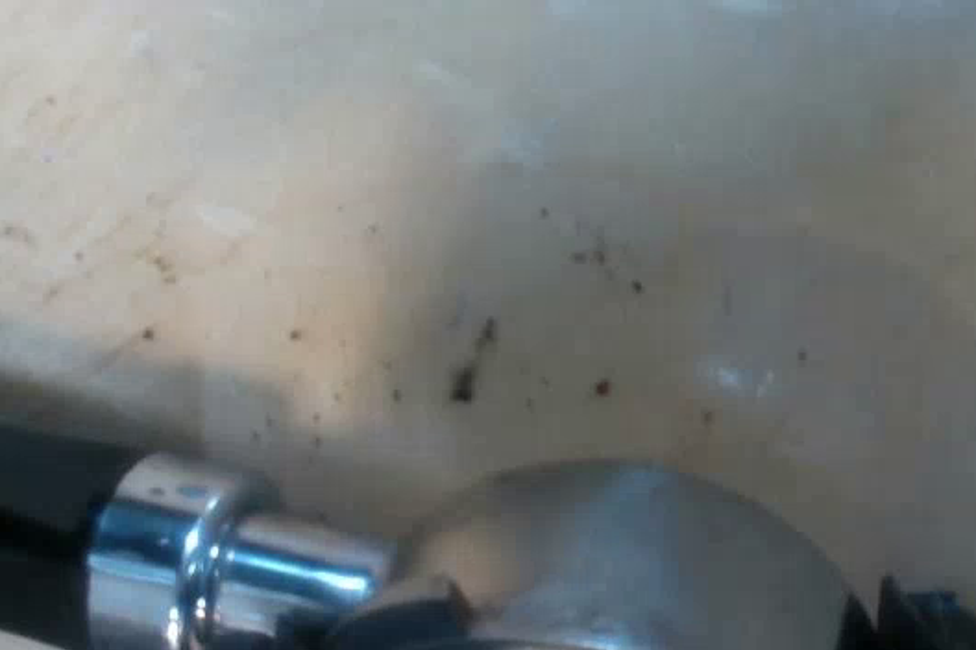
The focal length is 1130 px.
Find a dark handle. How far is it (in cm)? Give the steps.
Location: (39, 488)
Opposite edges: (5, 630), (54, 437)
Apparent size = sqrt((54 - 5)^2 + (630 - 437)^2) = 199 px
Real size: about 2.4 cm
Depth = focal length * real size / apparent size = 1130 * 2.4 / 199 = 13.6 cm
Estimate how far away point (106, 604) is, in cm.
12.7
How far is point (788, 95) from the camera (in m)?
0.098
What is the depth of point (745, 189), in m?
0.104
